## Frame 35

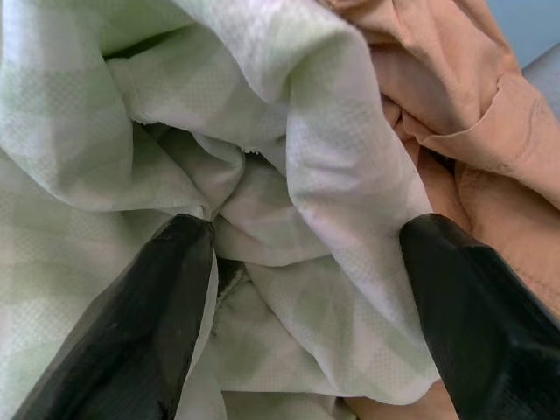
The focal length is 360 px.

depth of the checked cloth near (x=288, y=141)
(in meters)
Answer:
0.078m
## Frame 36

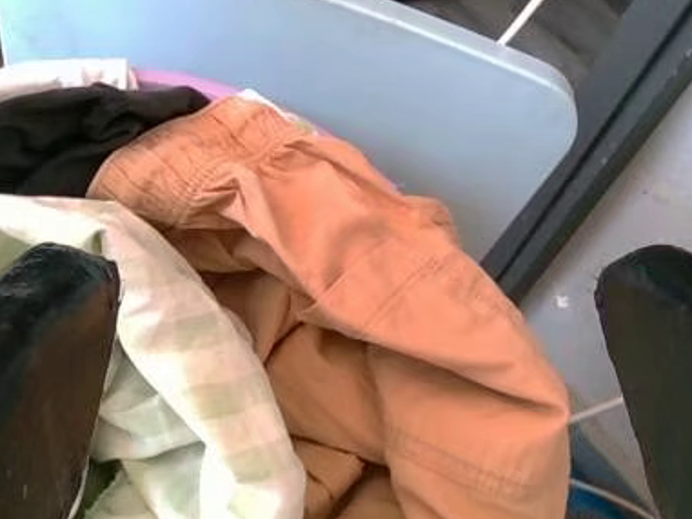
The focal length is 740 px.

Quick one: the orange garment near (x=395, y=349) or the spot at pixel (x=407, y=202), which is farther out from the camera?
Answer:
The spot at pixel (x=407, y=202)
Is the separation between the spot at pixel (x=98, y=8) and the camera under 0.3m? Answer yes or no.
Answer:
No
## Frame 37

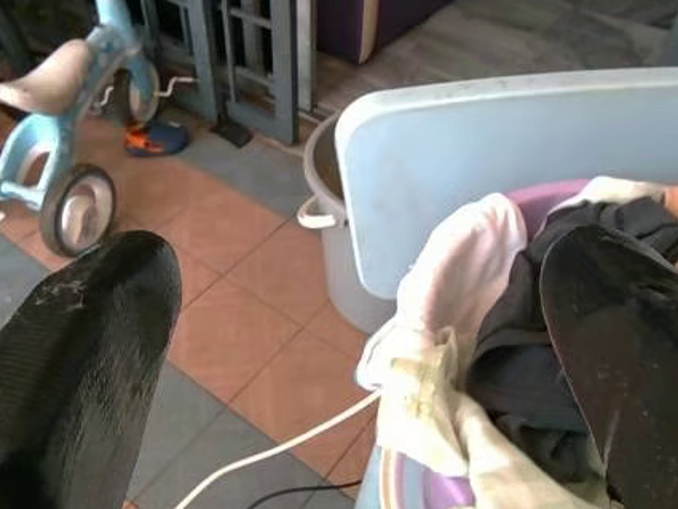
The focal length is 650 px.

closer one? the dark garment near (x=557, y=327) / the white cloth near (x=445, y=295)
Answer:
The dark garment
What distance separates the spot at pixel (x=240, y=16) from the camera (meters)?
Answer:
1.239m
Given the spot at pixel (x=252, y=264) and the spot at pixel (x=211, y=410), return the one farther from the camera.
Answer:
The spot at pixel (x=252, y=264)
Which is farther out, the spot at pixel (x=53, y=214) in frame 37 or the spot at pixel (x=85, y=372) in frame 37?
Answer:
The spot at pixel (x=53, y=214) in frame 37
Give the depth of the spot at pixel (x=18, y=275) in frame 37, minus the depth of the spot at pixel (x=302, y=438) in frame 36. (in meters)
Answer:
0.835m
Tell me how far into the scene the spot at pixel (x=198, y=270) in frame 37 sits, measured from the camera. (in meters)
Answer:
1.141m
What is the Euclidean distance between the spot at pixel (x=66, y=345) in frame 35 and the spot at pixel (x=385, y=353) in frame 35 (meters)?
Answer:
0.082m
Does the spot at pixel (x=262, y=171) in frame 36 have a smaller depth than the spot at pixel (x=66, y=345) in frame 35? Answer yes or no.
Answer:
No
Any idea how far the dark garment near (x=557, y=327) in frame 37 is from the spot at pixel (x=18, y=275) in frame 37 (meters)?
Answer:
1.184m
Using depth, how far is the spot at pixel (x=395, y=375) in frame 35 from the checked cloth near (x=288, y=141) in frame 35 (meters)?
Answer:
0.076m
